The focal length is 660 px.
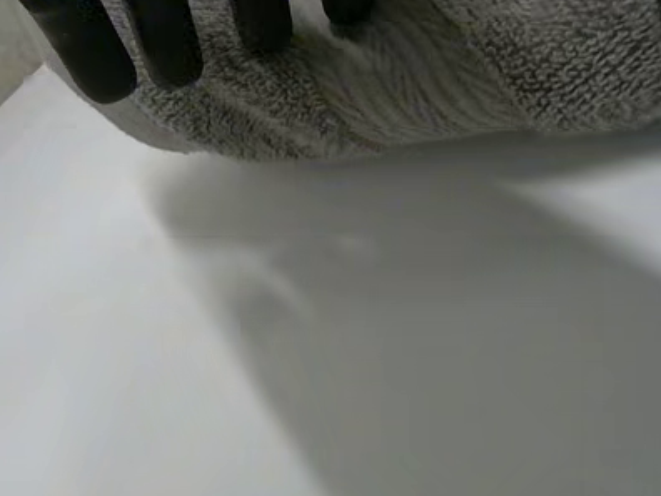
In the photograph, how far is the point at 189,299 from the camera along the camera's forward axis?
0.833 ft

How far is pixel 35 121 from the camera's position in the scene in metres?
0.522

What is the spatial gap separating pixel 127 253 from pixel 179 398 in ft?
0.329

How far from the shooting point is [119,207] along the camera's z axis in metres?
0.337

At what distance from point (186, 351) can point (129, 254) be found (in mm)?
84

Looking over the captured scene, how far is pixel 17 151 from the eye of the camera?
49.7 centimetres

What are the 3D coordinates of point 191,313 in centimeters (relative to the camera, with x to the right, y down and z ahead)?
(-5.2, 2.4, 24.8)

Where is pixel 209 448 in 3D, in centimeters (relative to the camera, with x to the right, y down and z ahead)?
(-3.7, 6.2, 20.6)

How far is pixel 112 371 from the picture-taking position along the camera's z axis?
25.7cm

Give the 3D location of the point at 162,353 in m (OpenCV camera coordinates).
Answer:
(-0.062, 0.038, 0.245)

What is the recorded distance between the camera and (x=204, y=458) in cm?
20.4

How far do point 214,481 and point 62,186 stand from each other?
0.264 metres

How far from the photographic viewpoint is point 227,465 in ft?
0.650

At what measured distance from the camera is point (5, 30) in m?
0.605

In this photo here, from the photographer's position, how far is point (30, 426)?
270 millimetres
